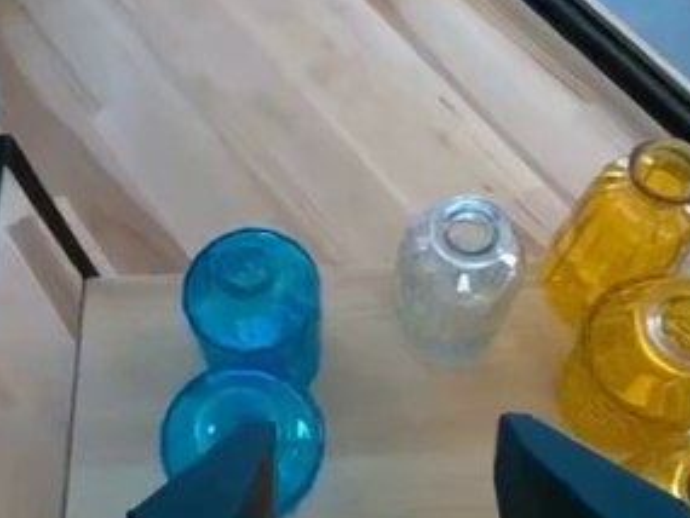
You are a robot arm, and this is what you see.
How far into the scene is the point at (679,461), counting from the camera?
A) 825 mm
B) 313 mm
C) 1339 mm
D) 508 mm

B

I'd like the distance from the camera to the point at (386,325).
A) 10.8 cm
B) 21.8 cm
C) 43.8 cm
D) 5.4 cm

C

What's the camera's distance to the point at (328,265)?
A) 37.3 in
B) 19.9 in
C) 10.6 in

B

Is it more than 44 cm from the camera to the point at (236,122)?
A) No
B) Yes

B

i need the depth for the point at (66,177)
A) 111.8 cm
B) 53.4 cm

B

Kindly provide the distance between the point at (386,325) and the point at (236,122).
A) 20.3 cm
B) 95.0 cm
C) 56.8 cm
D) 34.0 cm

A

